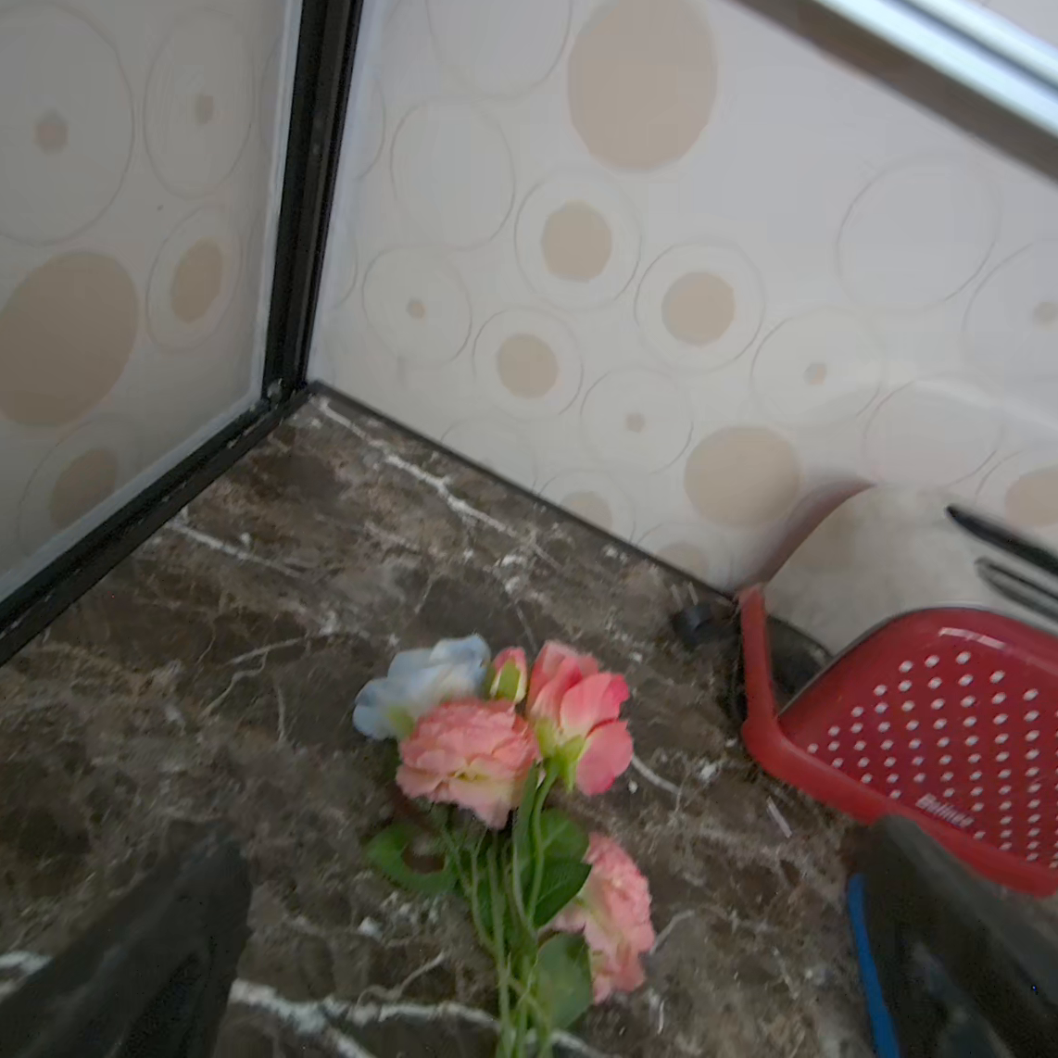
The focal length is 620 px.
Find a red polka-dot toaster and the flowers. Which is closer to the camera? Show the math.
Red polka-dot toaster: at (988, 743), depth ≈ 40.5 cm
Flowers: at (506, 764), depth ≈ 32.1 cm
Compare the depths: 32.1 < 40.5
Closer: flowers
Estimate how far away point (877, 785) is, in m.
0.448
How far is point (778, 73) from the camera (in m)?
0.419
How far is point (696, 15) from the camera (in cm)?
41.1
